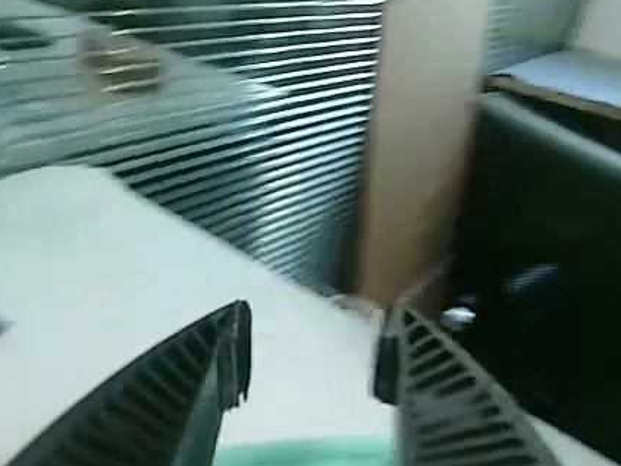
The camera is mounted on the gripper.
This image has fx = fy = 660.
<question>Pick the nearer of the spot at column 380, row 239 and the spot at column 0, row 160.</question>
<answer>the spot at column 0, row 160</answer>
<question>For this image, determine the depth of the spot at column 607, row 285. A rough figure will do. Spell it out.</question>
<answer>fifty-two centimetres</answer>
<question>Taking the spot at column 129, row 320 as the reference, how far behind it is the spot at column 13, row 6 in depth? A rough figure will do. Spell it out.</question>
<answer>thirteen centimetres</answer>
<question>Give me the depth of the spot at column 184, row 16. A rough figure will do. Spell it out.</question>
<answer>seventy-nine centimetres</answer>
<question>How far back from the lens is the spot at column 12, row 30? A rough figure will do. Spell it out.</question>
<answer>sixty-five centimetres</answer>
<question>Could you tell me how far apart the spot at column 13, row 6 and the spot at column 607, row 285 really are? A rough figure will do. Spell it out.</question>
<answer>sixty centimetres</answer>
